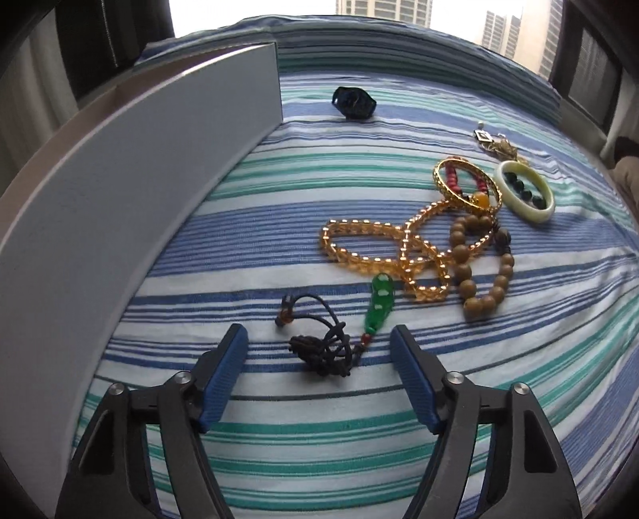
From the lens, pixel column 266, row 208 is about 16.1cm away.
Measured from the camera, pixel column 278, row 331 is 12.0cm away.
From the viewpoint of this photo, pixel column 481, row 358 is 10.7cm away.
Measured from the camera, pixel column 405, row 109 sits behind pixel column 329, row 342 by 13.3cm.
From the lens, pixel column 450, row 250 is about 13.4cm away.
